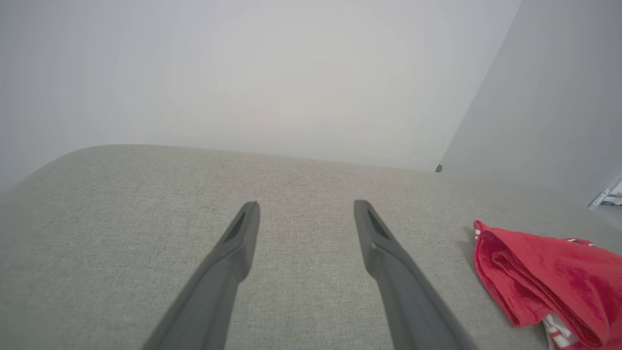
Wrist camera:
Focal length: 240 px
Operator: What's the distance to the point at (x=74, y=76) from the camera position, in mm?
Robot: 549 millimeters
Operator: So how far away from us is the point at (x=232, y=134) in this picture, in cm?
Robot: 66.0 centimeters
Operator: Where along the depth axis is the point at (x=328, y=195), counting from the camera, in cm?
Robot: 34.0 centimeters
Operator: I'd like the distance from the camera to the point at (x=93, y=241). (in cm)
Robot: 22.8 centimeters
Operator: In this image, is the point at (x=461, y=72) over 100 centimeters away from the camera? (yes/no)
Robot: no
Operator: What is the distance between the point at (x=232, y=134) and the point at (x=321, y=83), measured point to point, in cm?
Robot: 27.9 centimeters
